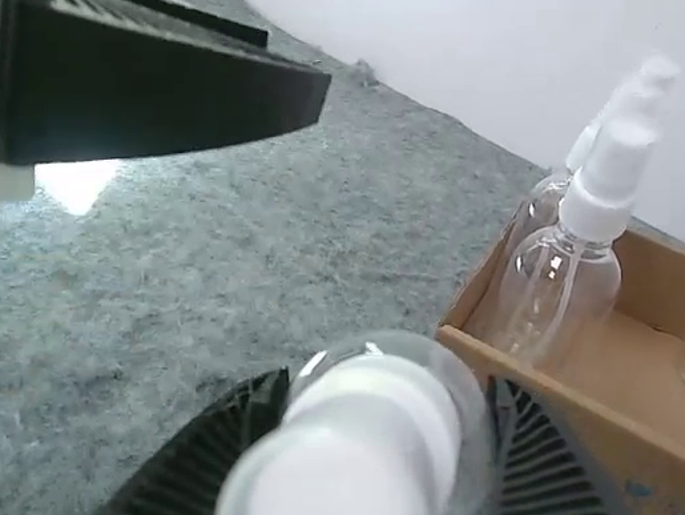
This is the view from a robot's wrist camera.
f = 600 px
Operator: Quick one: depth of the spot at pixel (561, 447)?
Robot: approximately 97 mm
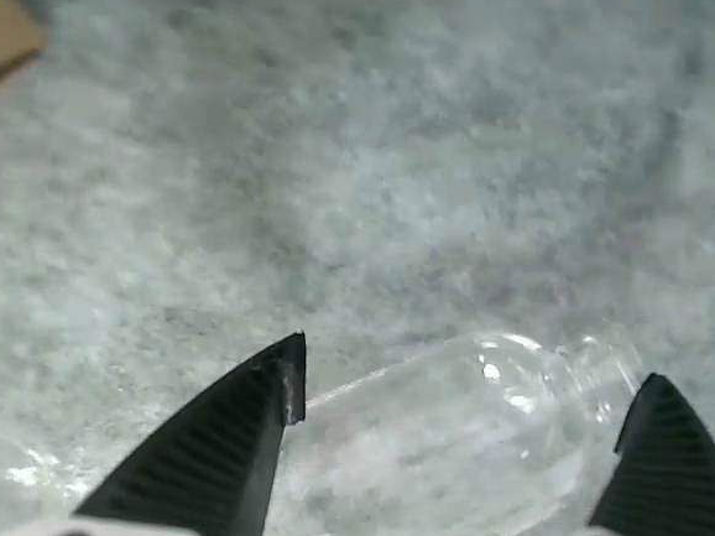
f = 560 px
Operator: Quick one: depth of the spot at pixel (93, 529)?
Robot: approximately 74 mm
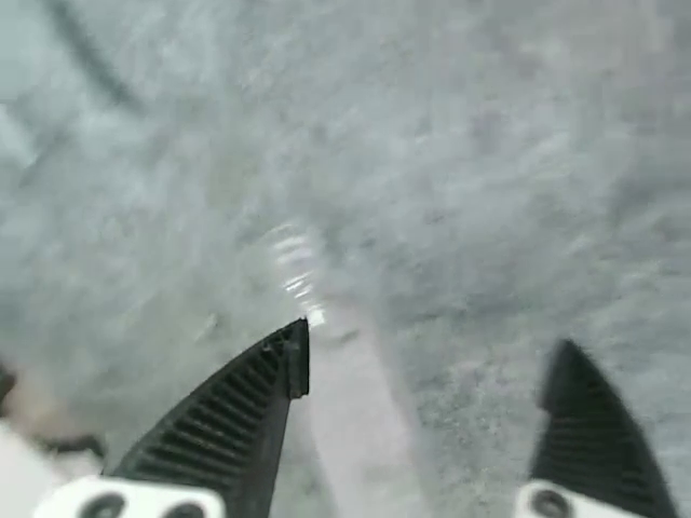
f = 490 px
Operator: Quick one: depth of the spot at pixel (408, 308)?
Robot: approximately 183 mm
